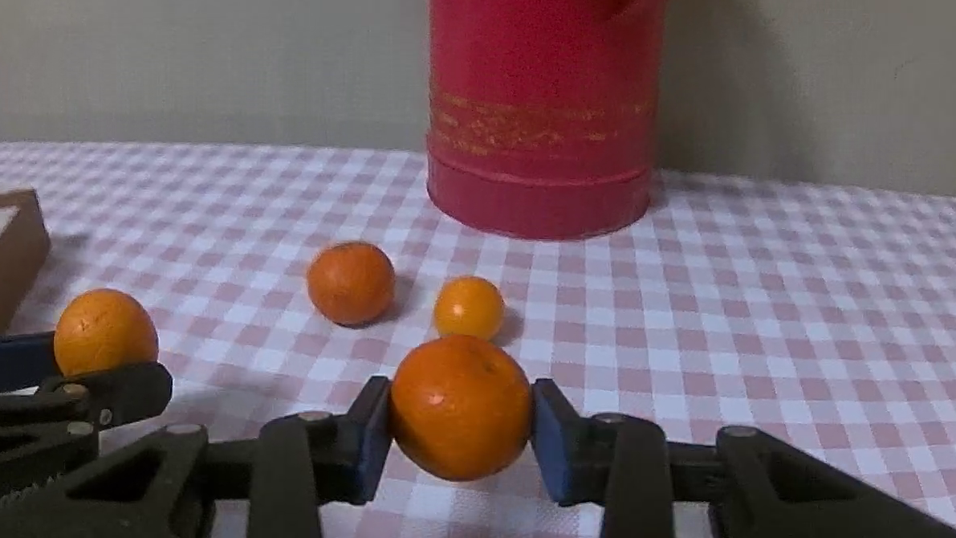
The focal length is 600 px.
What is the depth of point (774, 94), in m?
0.43
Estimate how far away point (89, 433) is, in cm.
11.5
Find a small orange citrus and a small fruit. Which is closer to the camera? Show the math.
Small orange citrus: pixel (104, 329), depth: about 16.9 cm
Small fruit: pixel (461, 398), depth: about 12.1 cm
Compare the depths: 12.1 < 16.9
Closer to the camera: small fruit
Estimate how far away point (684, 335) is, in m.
0.28
